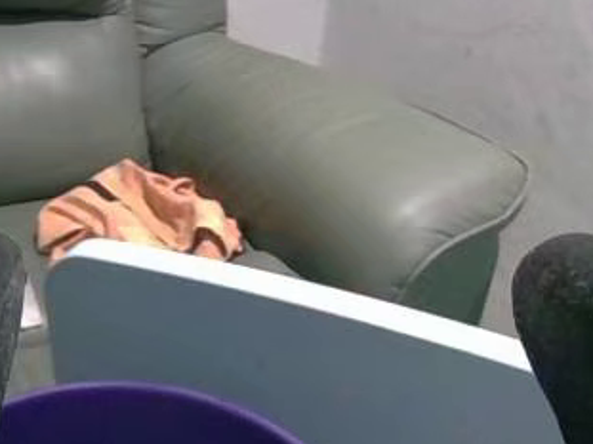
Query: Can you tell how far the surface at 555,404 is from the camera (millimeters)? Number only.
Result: 97
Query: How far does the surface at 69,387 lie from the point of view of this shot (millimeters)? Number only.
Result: 443
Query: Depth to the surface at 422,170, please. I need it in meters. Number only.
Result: 0.844
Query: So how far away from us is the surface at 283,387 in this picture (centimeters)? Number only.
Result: 47.9
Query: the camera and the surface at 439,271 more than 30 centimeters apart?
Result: Yes
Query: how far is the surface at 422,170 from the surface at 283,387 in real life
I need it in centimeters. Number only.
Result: 42.1
